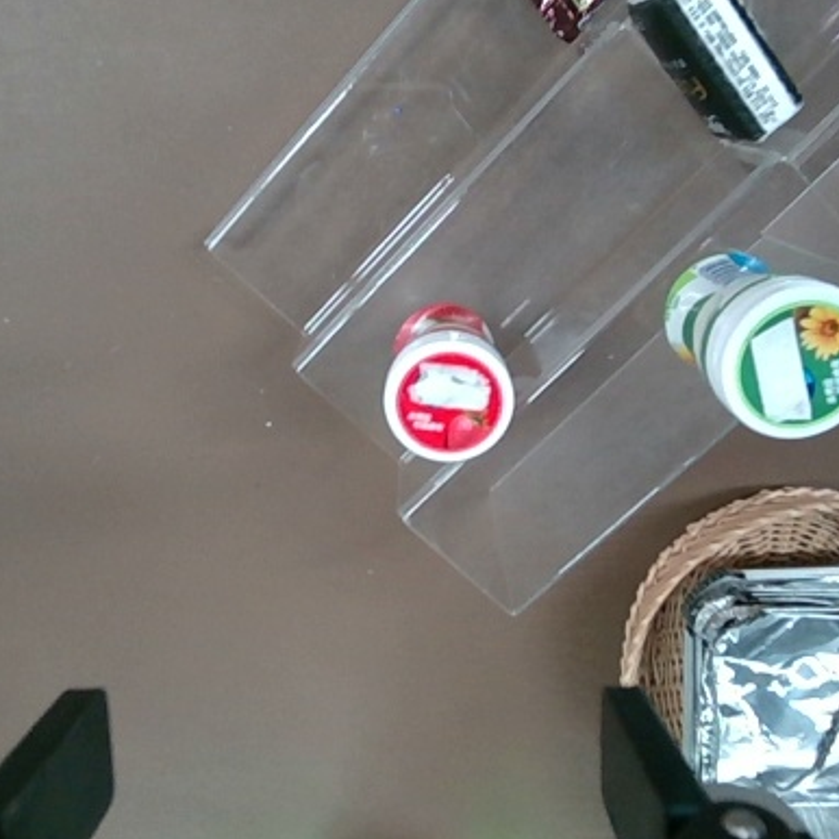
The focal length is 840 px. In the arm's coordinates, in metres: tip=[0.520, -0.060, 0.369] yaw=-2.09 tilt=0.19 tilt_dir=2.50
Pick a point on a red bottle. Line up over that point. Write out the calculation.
Red bottle: at (448, 383)
Going straight down, the gripper lands at: (400, 382)
Gap right in the image ≈ 0.020 m
Gap up in the image ≈ -0.001 m
Image right, in the arm's axes = (cos(yaw), sin(yaw)) = (cos(-2.09), sin(-2.09)) = (-0.496, -0.868)
Image up, in the arm's axes = (-sin(yaw), cos(yaw)) = (0.868, -0.496)
Move = gap right · image right + gap up · image up = 0.020 · (-0.496, -0.868) + (-0.001) · (0.868, -0.496) = (-0.011, -0.017) m
Goal = tip + move = (0.520, -0.060) + (-0.011, -0.017) = (0.509, -0.077) m
Distance to move = √((-0.011)² + (-0.017)²) = 0.02025 m
Lined up already (within 0.02 m)? 0.02025 ≥ 0.02, so no
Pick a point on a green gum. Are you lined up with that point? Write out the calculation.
Green gum: at (779, 344)
Going straight down, the gripper lands at: (400, 382)
Gap right in the image ≈ 0.130 m
Gap up in the image ≈ 0.028 m
Image right, in the arm's axes = (cos(yaw), sin(yaw)) = (cos(-2.09), sin(-2.09)) = (-0.496, -0.868)
Image up, in the arm's axes = (-sin(yaw), cos(yaw)) = (0.868, -0.496)
Move = gap right · image right + gap up · image up = 0.130 · (-0.496, -0.868) + 0.028 · (0.868, -0.496) = (-0.040, -0.127) m
Goal = tip + move = (0.520, -0.060) + (-0.040, -0.127) = (0.480, -0.187) m
Distance to move = √((-0.040)² + (-0.127)²) = 0.133 m
Lined up (within 0.02 m)? 0.133 ≥ 0.02, so no
